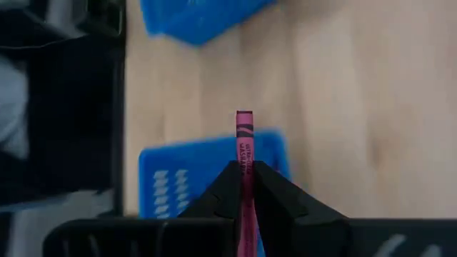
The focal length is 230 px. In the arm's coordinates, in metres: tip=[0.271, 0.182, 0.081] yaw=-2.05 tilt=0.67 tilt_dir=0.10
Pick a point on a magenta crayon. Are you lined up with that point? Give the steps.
Magenta crayon: at (243, 139)
Going straight down, the gripper lands at: (283, 171)
Gap right in the picture ≈ 0.002 m
Gap up in the picture ≈ 0.012 m
Picture right, in the arm's axes = (cos(yaw), sin(yaw)) = (cos(-2.05), sin(-2.05)) = (-0.461, -0.887)
Picture up, in the arm's axes = (-sin(yaw), cos(yaw)) = (0.887, -0.461)
Move = gap right × picture right + gap up × picture up = 0.002 × (-0.461, -0.887) + 0.012 × (0.887, -0.461) = (0.010, -0.007) m
New position = tip + move = (0.271, 0.182) + (0.010, -0.007) = (0.281, 0.175) m
Length of the move = √(0.010² + (-0.007)²) = 0.012 m
Lined up (within 0.02 m)? 0.012 < 0.02, so yes
